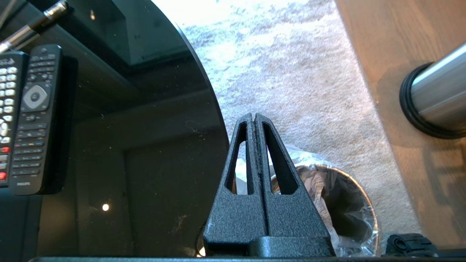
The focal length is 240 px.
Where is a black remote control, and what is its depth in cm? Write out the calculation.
Position in the image: (30, 165)
Edge pixels: (25, 195), (50, 44)
Span in pixels = √((50 − 25)² + (195 − 44)²) = 153 px
True span ≈ 20.5 cm
Distance from the camera = focal length × true span / span in pixels = 240 × 20.5 / 153 = 32.2 cm
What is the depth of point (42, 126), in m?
0.306
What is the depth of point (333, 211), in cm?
46.7
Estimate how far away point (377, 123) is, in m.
0.690
